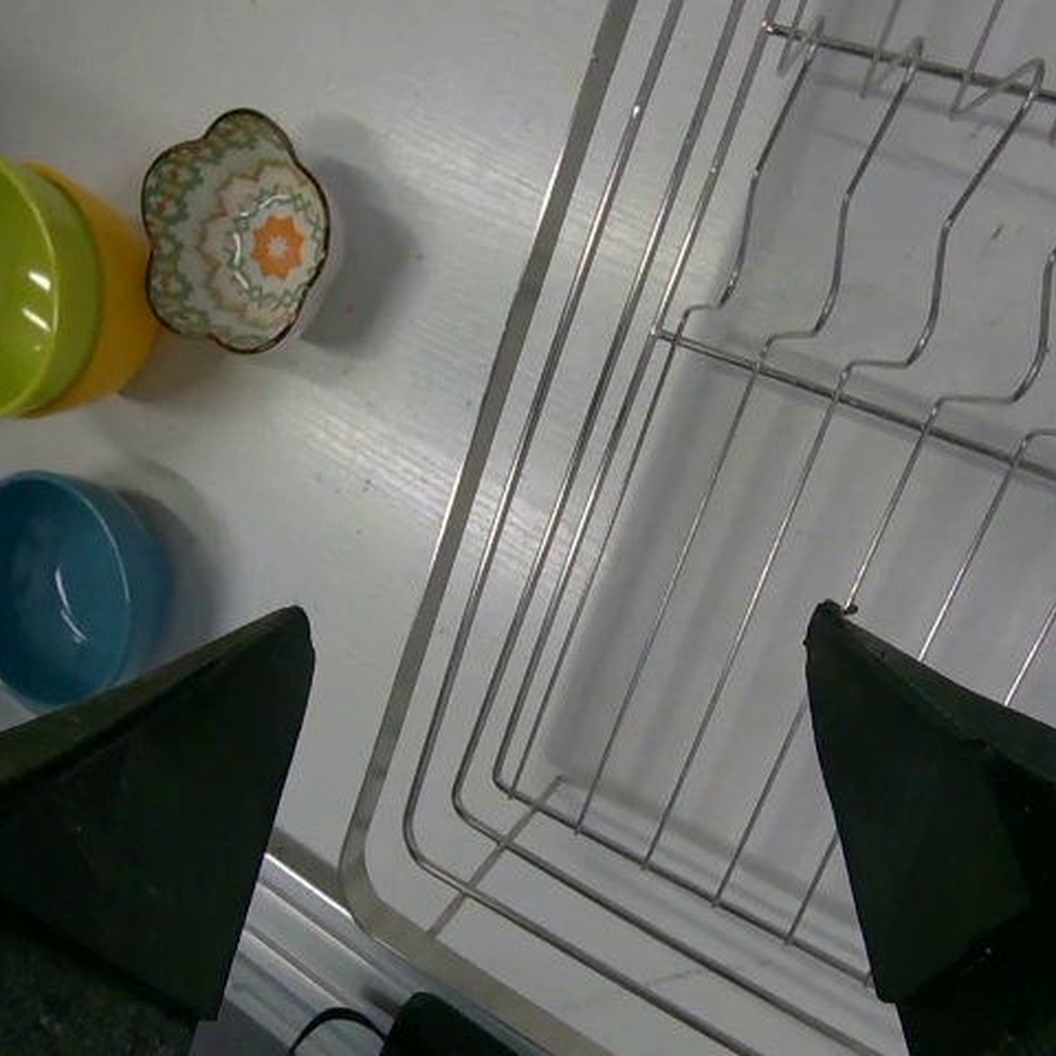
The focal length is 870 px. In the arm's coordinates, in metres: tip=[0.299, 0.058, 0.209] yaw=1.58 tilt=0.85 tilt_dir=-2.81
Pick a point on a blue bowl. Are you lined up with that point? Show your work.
Blue bowl: at (62, 570)
Where the gripper would land if it went straight down: (751, 533)
Error right in the image ≈ -0.358 m
Error up in the image ≈ -0.029 m
Image right, in the arm's axes = (cos(yaw), sin(yaw)) = (cos(1.58), sin(1.58)) = (-0.009, 1.000)
Image up, in the arm's axes = (-sin(yaw), cos(yaw)) = (-1.000, -0.009)
Move = error right × image right + error up × image up = -0.358 × (-0.009, 1.000) + (-0.029) × (-1.000, -0.009) = (0.032, -0.358) m
New position = tip + move = (0.299, 0.058) + (0.032, -0.358) = (0.331, -0.300) m
Length of the move = √(0.032² + (-0.358)²) = 0.359 m
Lined up (within 0.02 m)? 0.359 ≥ 0.02, so no
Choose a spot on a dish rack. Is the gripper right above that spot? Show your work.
Dish rack: at (936, 383)
Where the gripper would land if it went straight down: (751, 533)
Error right in the image ≈ 0.065 m
Error up in the image ≈ 0.055 m
Image right, in the arm's axes = (cos(yaw), sin(yaw)) = (cos(1.58), sin(1.58)) = (-0.009, 1.000)
Image up, in the arm's axes = (-sin(yaw), cos(yaw)) = (-1.000, -0.009)
Move = error right × image right + error up × image up = 0.065 × (-0.009, 1.000) + 0.055 × (-1.000, -0.009) = (-0.056, 0.065) m
New position = tip + move = (0.299, 0.058) + (-0.056, 0.065) = (0.243, 0.123) m
Length of the move = √((-0.056)² + 0.065²) = 0.086 m
Lined up (within 0.02 m)? 0.086 ≥ 0.02, so no
